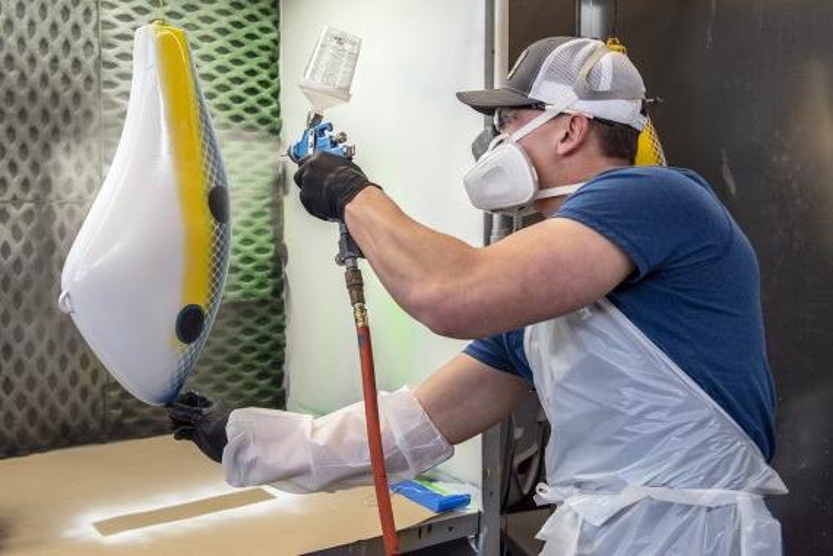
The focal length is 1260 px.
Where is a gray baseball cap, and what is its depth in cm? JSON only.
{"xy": [569, 75], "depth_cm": 179.5}
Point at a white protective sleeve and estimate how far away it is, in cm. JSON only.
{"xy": [331, 446], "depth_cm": 196.6}
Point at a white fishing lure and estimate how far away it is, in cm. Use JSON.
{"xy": [155, 228], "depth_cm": 178.8}
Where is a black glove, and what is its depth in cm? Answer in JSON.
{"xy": [329, 185], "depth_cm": 172.9}
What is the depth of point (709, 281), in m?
1.66
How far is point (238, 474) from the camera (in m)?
1.93
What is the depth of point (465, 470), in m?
2.17
